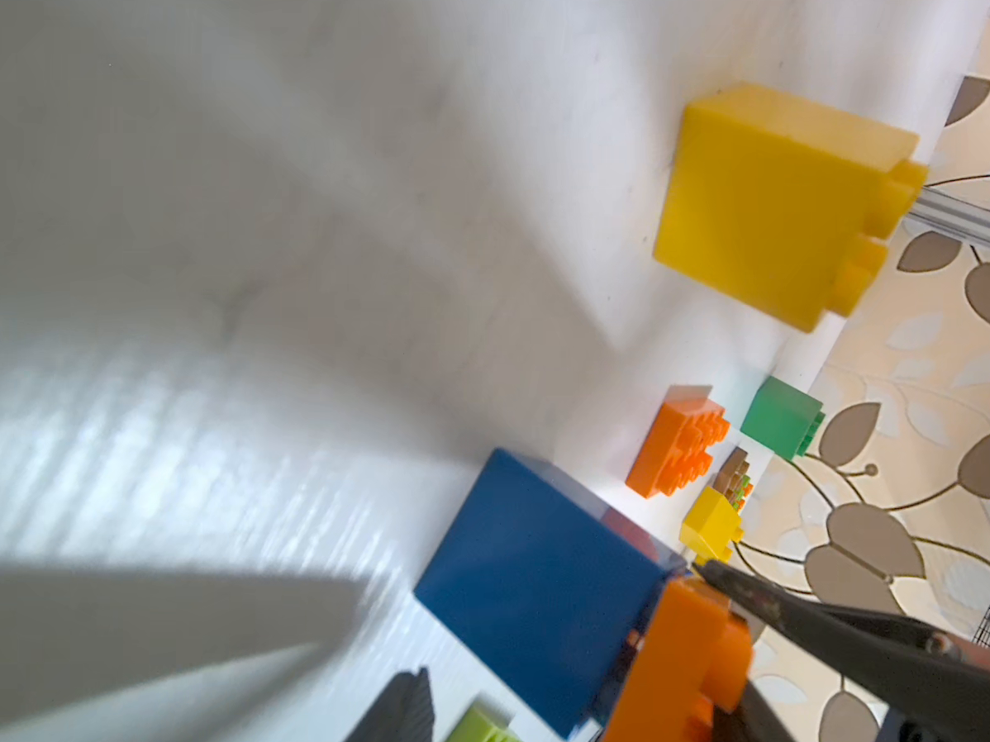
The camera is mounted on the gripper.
**What's the forward offset of the blue brick @ [544, 589] from the fingertips along the tool axis? A rough figure will do.**
1 cm

**Identify whether the end effector should move up or down in the wrist image to point at the blue brick @ [544, 589].**
Up

